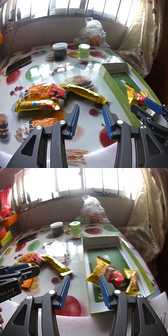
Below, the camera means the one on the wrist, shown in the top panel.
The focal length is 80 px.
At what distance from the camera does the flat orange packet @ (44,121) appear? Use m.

Around 0.154m

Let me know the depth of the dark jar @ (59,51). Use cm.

Around 32.6cm

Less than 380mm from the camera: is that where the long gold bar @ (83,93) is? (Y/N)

Y

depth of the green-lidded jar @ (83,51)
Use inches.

Around 12.6in

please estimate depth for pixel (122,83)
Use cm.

Around 27.2cm

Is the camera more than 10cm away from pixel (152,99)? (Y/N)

Y

